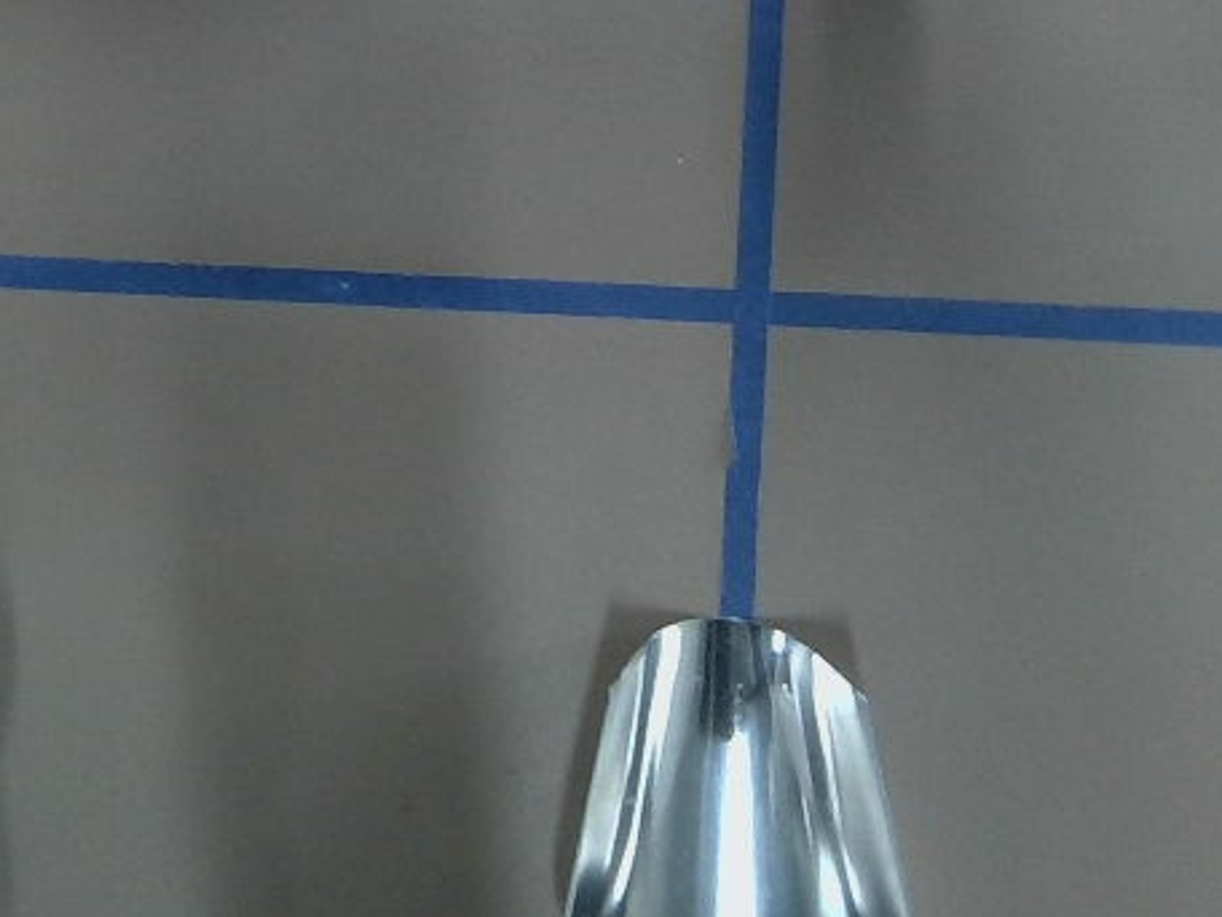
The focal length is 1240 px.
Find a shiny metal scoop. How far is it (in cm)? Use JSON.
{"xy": [735, 813], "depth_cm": 34.0}
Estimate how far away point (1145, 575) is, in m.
0.354
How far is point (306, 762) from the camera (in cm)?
36.7
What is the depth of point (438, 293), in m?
0.365
